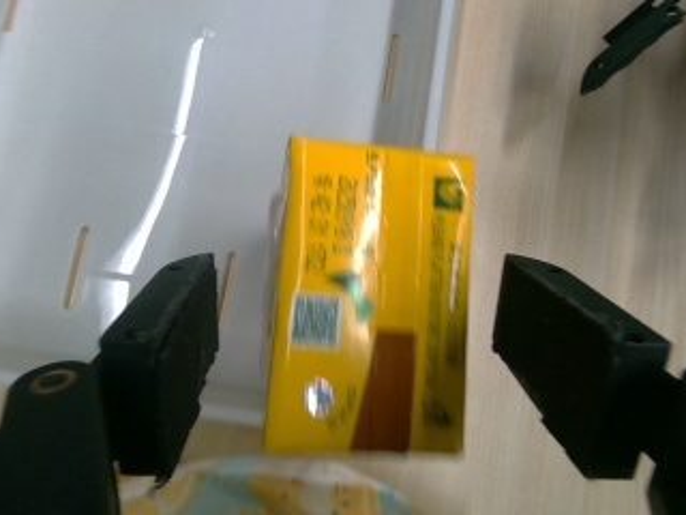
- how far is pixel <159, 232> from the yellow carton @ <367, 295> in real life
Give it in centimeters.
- roughly 13.7 centimeters
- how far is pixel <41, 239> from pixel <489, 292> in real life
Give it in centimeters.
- roughly 19.9 centimeters
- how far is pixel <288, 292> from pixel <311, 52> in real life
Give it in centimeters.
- roughly 16.3 centimeters
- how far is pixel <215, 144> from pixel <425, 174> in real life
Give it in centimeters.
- roughly 13.6 centimeters
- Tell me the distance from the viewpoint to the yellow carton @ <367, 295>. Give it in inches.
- The camera is 3.7 inches from the yellow carton @ <367, 295>.
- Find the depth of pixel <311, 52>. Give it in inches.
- 8.6 inches.
